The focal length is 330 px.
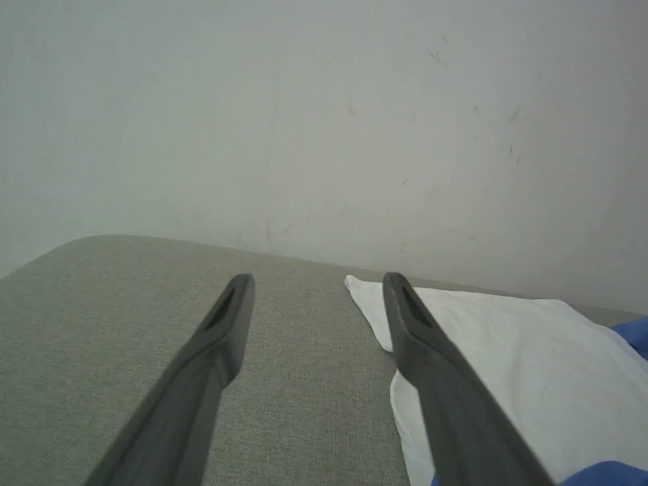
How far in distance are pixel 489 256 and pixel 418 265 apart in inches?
5.42

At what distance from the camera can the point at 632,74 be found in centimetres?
48.6

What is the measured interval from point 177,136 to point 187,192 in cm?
10.2

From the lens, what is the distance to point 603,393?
32.6 centimetres

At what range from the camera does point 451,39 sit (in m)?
0.483

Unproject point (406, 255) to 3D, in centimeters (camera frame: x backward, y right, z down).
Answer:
(-65.0, 15.9, 2.4)

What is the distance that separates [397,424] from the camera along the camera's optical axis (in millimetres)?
267

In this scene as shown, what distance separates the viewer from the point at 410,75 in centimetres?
50.9

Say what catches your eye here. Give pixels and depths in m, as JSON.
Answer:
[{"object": "garment", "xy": [548, 364], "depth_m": 0.357}]

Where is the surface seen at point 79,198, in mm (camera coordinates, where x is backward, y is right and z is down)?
(-638, -471, -86)

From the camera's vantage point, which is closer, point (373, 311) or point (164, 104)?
point (373, 311)

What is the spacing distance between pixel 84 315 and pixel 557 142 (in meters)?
0.711

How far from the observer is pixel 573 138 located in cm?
53.5

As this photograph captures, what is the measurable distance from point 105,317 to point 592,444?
0.469m

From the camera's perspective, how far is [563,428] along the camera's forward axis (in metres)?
0.284

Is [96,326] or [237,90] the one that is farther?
[237,90]

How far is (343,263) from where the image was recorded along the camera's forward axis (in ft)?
2.183

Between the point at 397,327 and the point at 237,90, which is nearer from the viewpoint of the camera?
the point at 397,327
